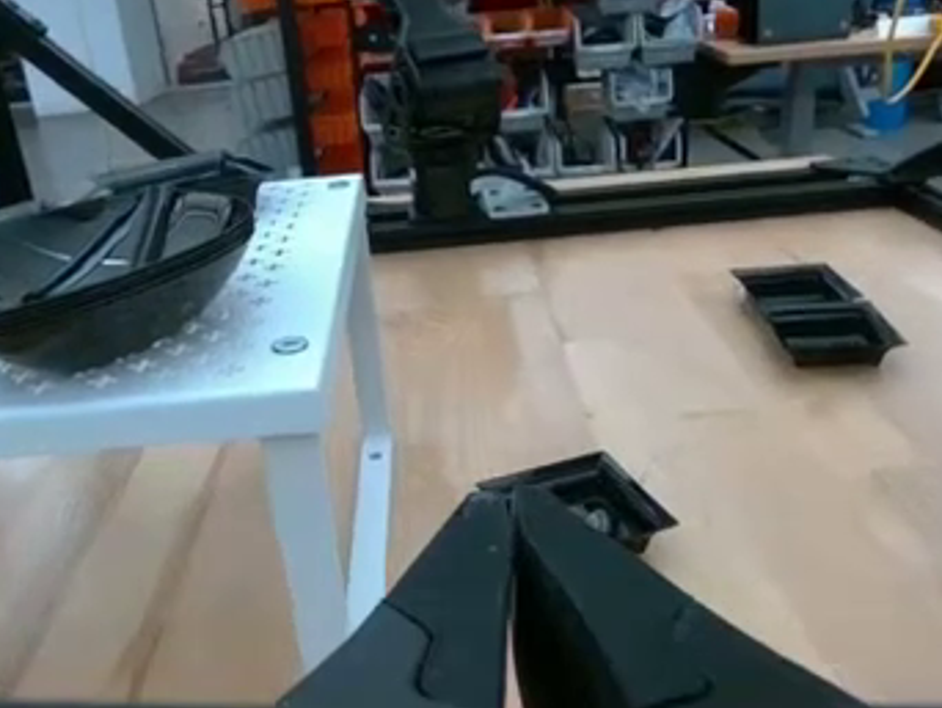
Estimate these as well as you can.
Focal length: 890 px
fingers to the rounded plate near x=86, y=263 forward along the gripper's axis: 12.6 cm.
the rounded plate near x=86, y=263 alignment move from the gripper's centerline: 9.4 cm left, 0.2 cm up.
